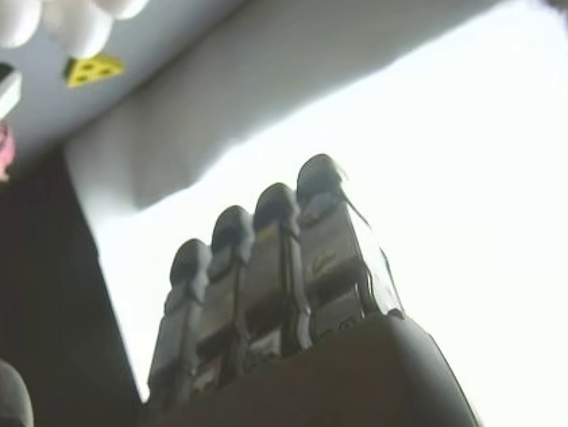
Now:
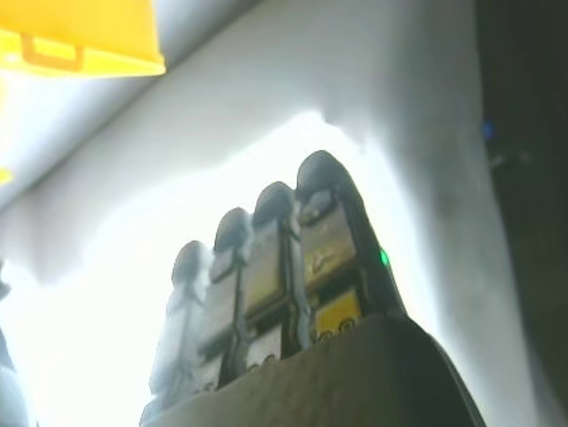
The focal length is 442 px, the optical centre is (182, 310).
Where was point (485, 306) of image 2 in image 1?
out of view
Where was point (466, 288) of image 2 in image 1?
out of view
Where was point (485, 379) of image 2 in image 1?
out of view
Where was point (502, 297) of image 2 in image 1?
out of view
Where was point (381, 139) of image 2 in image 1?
out of view
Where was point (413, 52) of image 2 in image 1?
out of view
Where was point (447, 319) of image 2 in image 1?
out of view
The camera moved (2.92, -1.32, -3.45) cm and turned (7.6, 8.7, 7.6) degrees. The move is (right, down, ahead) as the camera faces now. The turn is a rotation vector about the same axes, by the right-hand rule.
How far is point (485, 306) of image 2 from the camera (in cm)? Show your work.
Same point in image 1: out of view, so can't triangulate
Estimated depth ≈ 27.9 cm
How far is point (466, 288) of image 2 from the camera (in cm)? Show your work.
Same point in image 1: out of view, so can't triangulate
Estimated depth ≈ 27.7 cm
